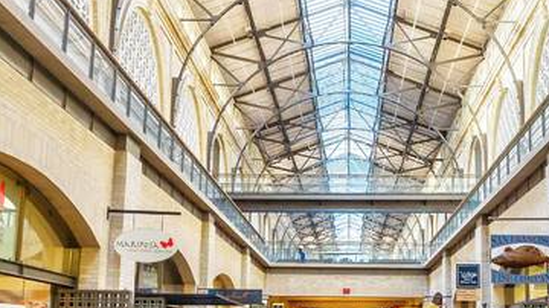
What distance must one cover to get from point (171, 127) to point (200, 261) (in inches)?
220

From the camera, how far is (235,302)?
66.4ft

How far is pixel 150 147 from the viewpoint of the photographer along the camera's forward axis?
18472mm

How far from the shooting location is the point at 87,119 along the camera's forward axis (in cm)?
1522

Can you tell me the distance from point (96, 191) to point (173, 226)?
5.57m

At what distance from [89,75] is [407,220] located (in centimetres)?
3858

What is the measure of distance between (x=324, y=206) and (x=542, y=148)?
16199 mm

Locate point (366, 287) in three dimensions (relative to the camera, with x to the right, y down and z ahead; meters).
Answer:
(4.38, 6.34, 40.96)

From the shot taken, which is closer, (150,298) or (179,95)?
(150,298)

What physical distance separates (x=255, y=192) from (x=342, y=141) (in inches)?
490

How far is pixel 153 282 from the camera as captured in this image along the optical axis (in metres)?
22.4

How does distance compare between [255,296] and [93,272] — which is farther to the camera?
[255,296]

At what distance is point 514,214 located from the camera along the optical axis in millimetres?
21480

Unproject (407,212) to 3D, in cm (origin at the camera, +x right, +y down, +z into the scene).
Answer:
(528, 233, 3403)

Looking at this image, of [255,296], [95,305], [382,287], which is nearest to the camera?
[95,305]

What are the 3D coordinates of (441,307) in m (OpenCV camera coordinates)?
(5.96, 5.47, 30.57)

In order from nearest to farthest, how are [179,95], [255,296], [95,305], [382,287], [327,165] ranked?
1. [95,305]
2. [255,296]
3. [179,95]
4. [382,287]
5. [327,165]

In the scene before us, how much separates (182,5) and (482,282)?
11.3 metres

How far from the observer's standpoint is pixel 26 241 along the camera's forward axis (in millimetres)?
14069

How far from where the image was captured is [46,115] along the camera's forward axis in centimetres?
1321

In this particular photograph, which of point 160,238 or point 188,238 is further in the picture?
point 188,238

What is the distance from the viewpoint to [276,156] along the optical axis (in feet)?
147

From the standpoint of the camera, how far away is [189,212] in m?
23.9
